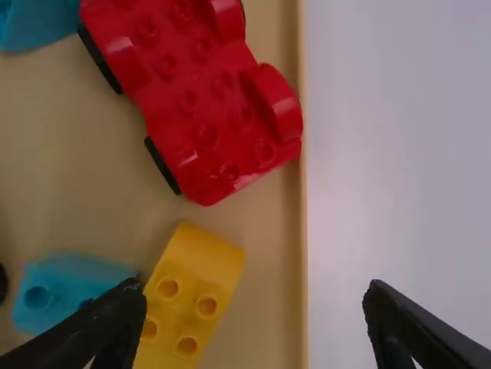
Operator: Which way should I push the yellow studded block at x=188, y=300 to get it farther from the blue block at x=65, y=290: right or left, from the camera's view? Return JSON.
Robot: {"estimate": "right"}
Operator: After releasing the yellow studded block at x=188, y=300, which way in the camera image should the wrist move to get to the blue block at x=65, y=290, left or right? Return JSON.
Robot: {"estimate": "left"}
